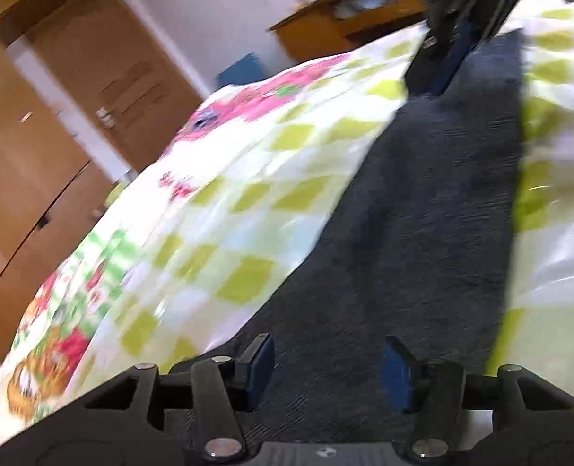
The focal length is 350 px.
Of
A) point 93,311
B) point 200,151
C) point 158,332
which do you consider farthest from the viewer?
point 200,151

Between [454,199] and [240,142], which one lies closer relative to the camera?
[454,199]

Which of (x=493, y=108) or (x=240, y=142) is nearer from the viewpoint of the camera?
(x=493, y=108)

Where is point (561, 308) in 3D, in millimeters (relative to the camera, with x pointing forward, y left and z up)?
(133, -137, -36)

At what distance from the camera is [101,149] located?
2481 millimetres

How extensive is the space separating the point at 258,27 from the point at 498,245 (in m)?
2.399

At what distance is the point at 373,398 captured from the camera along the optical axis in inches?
6.85

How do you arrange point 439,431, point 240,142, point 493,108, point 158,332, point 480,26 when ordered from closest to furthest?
point 439,431, point 480,26, point 493,108, point 158,332, point 240,142

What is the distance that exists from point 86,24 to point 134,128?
1.101m

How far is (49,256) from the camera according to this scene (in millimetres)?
1817

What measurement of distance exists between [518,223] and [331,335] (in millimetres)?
145

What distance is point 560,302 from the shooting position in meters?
0.136

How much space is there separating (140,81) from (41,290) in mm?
2316

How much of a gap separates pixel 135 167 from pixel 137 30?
126.1 cm

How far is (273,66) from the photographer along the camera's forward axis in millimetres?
2312

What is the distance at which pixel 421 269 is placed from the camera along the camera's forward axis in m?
0.218

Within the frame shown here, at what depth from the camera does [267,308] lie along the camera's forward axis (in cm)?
28.5

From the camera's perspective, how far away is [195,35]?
98.65 inches

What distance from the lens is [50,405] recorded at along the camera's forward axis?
466 millimetres

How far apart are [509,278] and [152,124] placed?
3021 millimetres

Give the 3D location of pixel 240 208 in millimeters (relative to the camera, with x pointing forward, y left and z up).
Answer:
(449, 59, 31)

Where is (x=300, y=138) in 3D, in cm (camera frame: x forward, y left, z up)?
(48.6, -1.8, 13.4)

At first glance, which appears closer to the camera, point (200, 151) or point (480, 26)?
point (480, 26)
